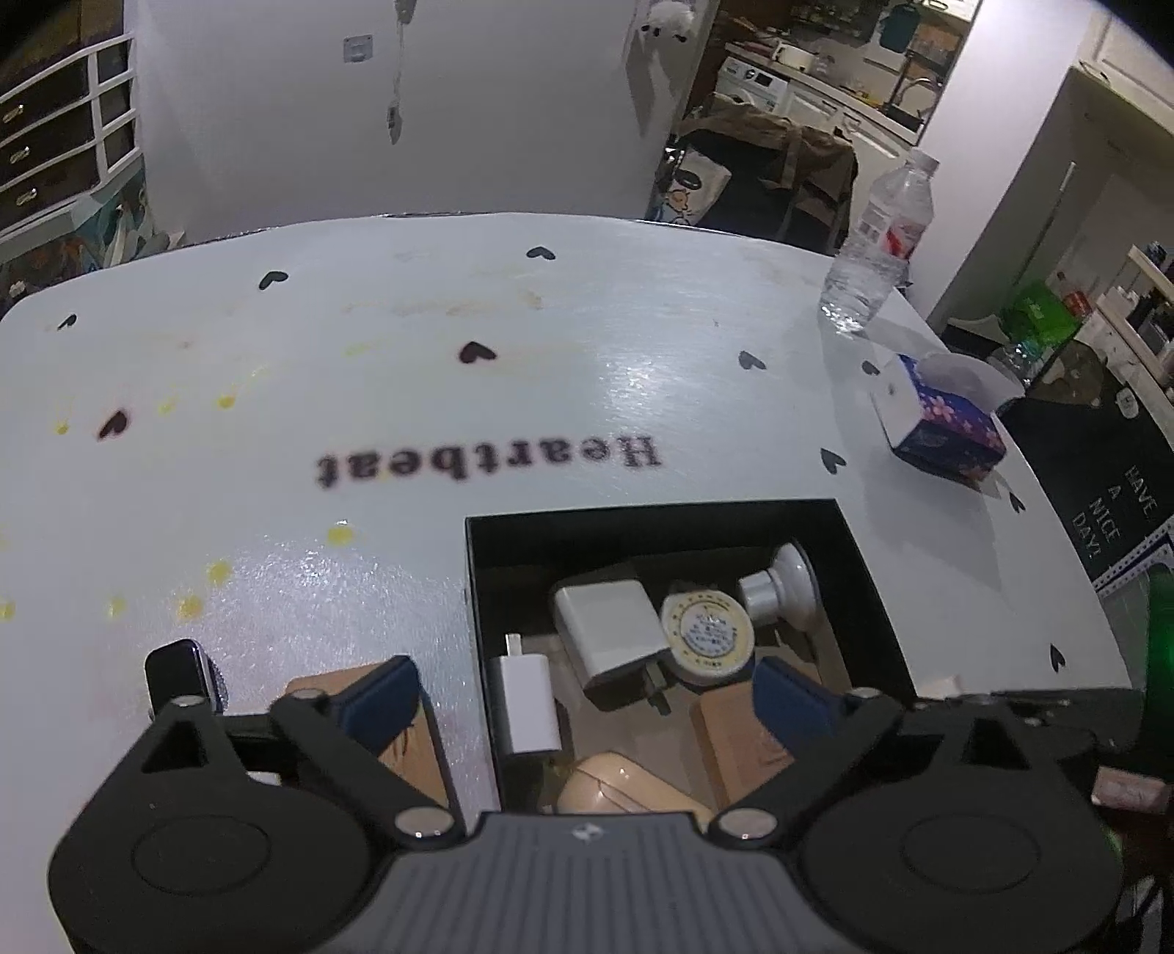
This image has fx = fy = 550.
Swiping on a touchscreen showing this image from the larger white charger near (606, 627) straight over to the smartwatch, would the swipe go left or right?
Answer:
left
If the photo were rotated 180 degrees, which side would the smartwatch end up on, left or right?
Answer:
right
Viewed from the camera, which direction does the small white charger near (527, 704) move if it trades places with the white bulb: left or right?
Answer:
right
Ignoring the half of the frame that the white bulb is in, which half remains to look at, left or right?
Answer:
left
